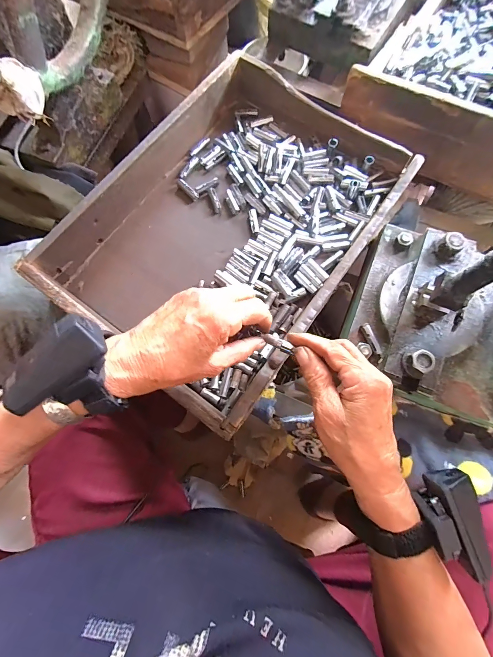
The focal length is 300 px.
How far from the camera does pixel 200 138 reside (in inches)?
19.20

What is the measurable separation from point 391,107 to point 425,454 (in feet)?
1.647

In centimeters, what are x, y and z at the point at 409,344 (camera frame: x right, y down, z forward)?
(19.1, 1.9, 35.5)

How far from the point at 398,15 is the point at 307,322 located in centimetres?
68.1

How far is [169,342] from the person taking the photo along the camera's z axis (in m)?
0.234

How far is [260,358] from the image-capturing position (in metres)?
0.375

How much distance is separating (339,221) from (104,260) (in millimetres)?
344

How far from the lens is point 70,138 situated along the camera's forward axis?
0.518m

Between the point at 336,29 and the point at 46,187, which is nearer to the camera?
the point at 46,187

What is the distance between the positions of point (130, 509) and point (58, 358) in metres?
0.275

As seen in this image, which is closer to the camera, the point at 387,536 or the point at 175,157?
the point at 387,536

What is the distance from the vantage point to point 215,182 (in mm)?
466

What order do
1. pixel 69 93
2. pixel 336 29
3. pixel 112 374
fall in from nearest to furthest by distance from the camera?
1. pixel 112 374
2. pixel 69 93
3. pixel 336 29

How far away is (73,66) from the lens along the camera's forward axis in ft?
1.401

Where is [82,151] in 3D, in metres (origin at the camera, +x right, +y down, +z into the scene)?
(-0.297, -0.321, 0.550)

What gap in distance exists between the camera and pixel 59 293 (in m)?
0.346

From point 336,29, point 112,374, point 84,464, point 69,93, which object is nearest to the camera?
point 112,374

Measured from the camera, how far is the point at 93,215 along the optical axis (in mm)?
400

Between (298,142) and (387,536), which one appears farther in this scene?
(298,142)

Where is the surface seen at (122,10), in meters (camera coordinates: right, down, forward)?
(-0.267, -0.684, 0.653)

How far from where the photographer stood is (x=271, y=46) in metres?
0.639

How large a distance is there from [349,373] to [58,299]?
321mm

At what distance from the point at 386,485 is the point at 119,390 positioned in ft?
0.707
